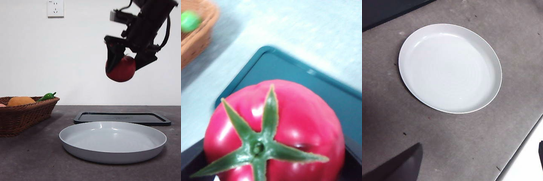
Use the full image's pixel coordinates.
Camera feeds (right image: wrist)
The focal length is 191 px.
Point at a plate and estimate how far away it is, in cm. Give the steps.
Pixel: (450, 67)
Endpoints: (402, 45), (497, 92)
Size in the image = sqrt((497 - 402)^2 + (92 - 45)^2) = 106 px
True size: about 18.7 cm
Depth = focal length * true size / size in the image = 191 * 18.7 / 106 = 33.7 cm
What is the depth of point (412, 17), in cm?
37.7
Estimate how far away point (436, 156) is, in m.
0.292
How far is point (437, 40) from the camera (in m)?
0.370
